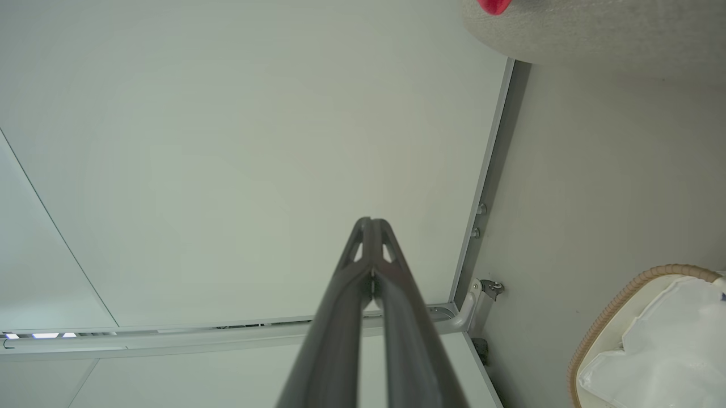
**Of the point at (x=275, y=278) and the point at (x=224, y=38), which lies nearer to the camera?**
the point at (x=224, y=38)

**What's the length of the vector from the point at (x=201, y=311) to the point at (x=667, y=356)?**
108.9 centimetres

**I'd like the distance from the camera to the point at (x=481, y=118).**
70.2 centimetres

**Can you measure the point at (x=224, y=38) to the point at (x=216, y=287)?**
68.7 centimetres

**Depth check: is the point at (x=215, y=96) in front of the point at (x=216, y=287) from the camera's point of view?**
yes

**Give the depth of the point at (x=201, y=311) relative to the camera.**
89.6 centimetres

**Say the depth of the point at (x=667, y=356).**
34.3 centimetres

